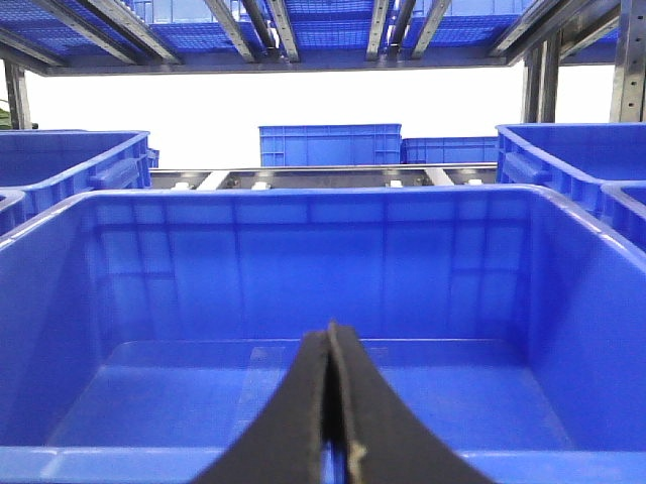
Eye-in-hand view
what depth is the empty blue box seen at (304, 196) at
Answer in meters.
Around 0.452 m
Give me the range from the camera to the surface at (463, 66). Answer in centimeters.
Around 209.3 cm
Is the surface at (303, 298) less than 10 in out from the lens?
No
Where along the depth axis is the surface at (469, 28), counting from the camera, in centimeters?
Around 187.6 cm
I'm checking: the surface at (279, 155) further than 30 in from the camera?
Yes
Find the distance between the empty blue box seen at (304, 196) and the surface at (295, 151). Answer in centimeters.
Around 109.8 cm
